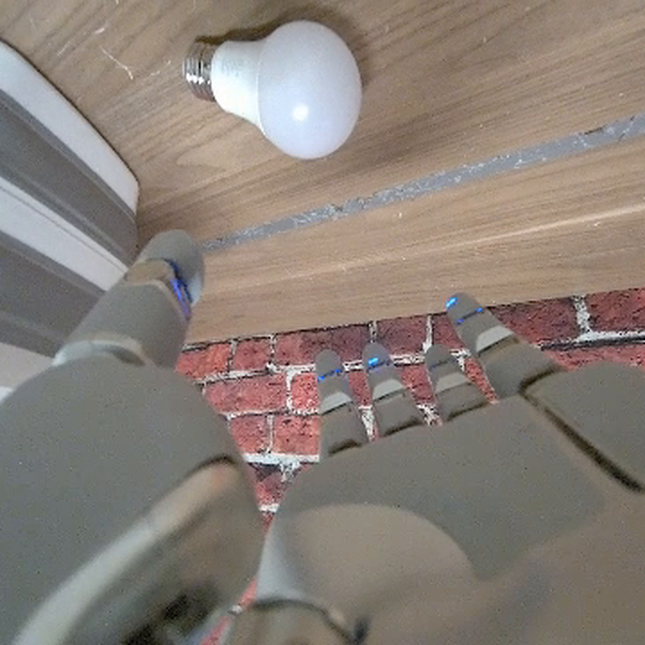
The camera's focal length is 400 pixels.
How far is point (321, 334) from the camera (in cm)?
65.5
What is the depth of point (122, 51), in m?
0.229
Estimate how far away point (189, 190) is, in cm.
34.4
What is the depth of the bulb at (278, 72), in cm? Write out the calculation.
True size ~ 7.5 cm
Edges: (229, 40), (355, 122)
Apparent size = sqrt((355 - 229)**2 + (122 - 40)**2) = 150 px
Distance = focal length * true size / apparent size = 400 * 7.5 / 150 = 20.0 cm
